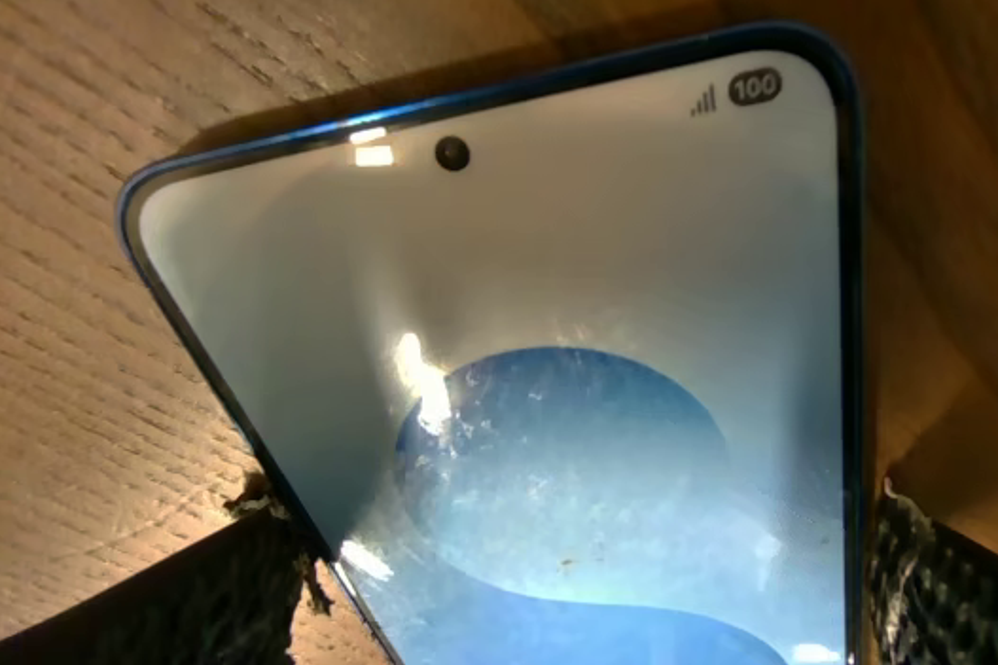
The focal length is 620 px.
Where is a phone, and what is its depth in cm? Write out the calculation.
Position in the image: (504, 287)
Opposite edges: (189, 351), (860, 342)
Span in the image = √((860 - 189)² + (351 - 342)²) = 671 px
Real span ≈ 8.2 cm
Depth = focal length · real span / span in the image = 620 · 8.2 / 671 = 7.6 cm
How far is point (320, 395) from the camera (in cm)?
7.6
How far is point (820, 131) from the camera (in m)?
0.06
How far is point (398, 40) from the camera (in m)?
0.06
